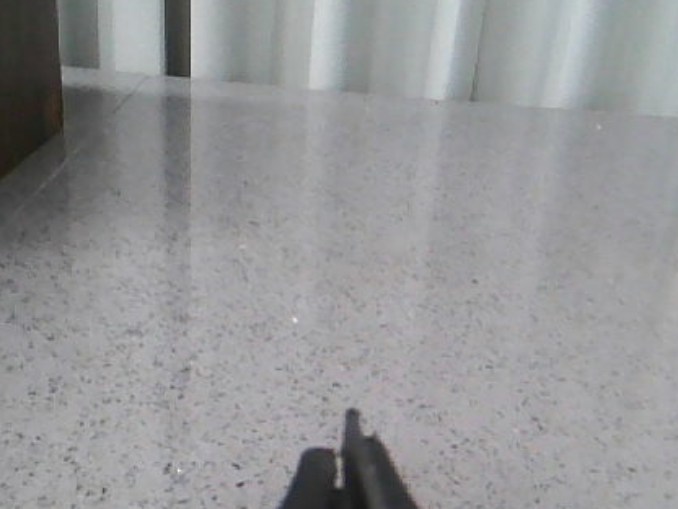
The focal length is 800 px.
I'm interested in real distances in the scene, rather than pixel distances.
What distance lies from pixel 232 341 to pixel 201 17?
497 millimetres

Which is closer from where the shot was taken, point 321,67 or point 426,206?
point 426,206

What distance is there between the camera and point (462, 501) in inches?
9.63

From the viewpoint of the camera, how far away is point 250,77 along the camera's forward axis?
76.6 centimetres

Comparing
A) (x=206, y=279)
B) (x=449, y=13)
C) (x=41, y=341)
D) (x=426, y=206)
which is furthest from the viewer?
(x=449, y=13)

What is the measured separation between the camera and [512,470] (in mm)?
261

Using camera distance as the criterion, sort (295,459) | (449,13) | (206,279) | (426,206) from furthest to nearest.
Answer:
(449,13)
(426,206)
(206,279)
(295,459)

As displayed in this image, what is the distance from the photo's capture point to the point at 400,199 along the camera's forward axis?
498 millimetres

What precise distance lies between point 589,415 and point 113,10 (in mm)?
602

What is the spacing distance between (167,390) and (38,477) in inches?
2.25

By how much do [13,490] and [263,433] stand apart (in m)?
0.078

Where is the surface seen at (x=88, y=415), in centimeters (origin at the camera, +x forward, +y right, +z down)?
(26.7, -8.4, 5.4)

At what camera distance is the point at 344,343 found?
1.075ft

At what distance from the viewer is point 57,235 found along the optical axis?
398 millimetres

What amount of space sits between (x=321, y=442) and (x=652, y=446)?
117mm

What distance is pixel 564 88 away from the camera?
778 millimetres

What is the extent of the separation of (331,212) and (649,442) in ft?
0.766

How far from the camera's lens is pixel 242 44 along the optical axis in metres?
0.753

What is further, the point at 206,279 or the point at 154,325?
the point at 206,279

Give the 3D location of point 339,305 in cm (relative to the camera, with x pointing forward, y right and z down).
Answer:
(35.8, 0.0, 2.3)

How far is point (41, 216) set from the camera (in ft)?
1.375

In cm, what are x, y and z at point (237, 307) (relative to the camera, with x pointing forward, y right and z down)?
(34.7, -4.4, 2.3)

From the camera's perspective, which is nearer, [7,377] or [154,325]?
[7,377]
